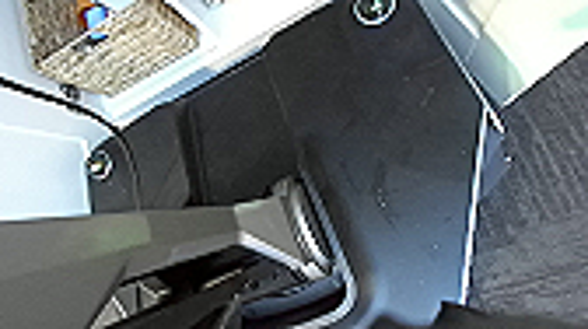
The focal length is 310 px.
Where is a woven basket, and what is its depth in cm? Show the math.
Position in the image: (152, 36)
Edge pixels: (33, 47), (194, 47)
Size in the image = 194 - 33 = 161 px
Actual size: about 35.1 cm
Depth = focal length * actual size / size in the image = 310 * 35.1 / 161 = 67.6 cm
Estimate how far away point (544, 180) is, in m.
0.57
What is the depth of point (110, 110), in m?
0.84
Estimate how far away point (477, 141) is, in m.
0.35
